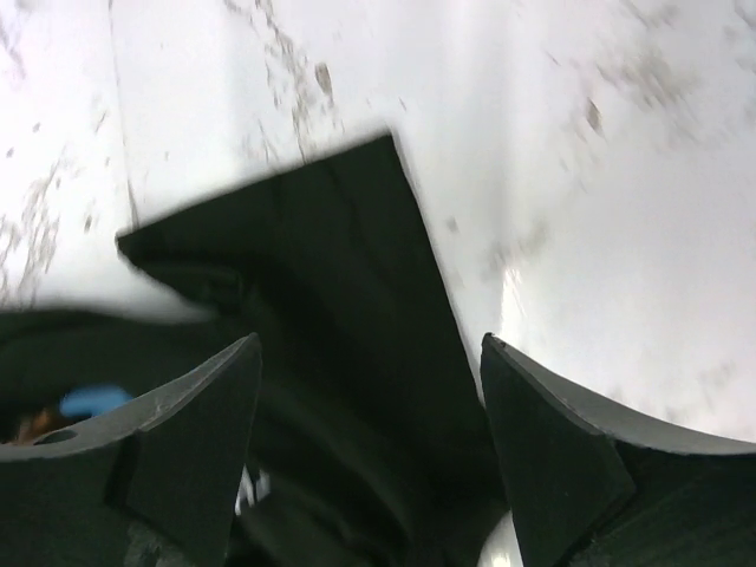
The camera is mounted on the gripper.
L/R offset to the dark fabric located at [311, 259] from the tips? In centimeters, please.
The lateral shift required before the jaws line up with the dark fabric located at [311, 259] is 3.1 cm left.
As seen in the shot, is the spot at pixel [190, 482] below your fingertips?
Yes.
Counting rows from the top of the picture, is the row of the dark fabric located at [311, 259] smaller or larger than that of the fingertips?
The row number is smaller for the dark fabric located at [311, 259].
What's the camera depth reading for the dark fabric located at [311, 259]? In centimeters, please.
The depth of the dark fabric located at [311, 259] is 23.8 cm.
